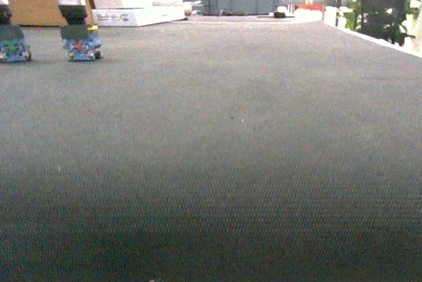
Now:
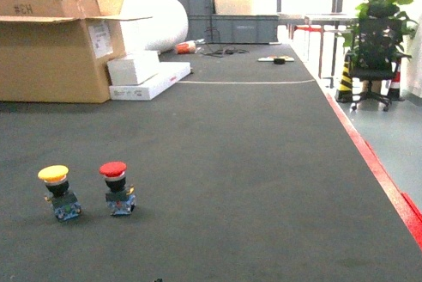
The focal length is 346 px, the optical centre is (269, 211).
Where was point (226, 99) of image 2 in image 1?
[222, 26]
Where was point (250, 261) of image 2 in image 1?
[243, 77]
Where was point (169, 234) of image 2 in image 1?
[140, 67]
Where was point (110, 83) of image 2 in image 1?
[93, 7]
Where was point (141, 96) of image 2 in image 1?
[127, 21]
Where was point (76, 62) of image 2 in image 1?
out of view
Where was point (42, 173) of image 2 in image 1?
out of view
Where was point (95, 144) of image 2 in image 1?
hidden
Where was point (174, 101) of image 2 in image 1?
[164, 27]
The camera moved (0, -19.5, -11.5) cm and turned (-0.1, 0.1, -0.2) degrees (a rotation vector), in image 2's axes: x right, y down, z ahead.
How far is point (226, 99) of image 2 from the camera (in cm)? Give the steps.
In image 1: (222, 26)
Lens distortion: small
Corrected for the turn = (222, 26) rotated by (0.1, -0.1, 0.2) degrees = (222, 25)
Disparity in y = 25 - 99 = -74 px
Pixels from centre = 25 - 211 = -186 px
Depth = (focal length × move down - pixels from centre × move ahead) / disparity = (346 × (-19.5) - (-186) × (-11.5)) / (-74) = (-6747 - 2139) / (-74) = -8886 / (-74) = 120.1 cm
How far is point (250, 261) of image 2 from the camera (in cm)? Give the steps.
In image 1: (243, 77)
Lens distortion: small
Corrected for the turn = (243, 77) rotated by (0.1, -0.1, 0.2) degrees = (243, 76)
Disparity in y = 76 - 261 = -185 px
Pixels from centre = 76 - 211 = -135 px
Depth = (focal length × move down - pixels from centre × move ahead) / disparity = (346 × (-19.5) - (-135) × (-11.5)) / (-185) = (-6747 - 1552.5) / (-185) = -8299.5 / (-185) = 44.9 cm
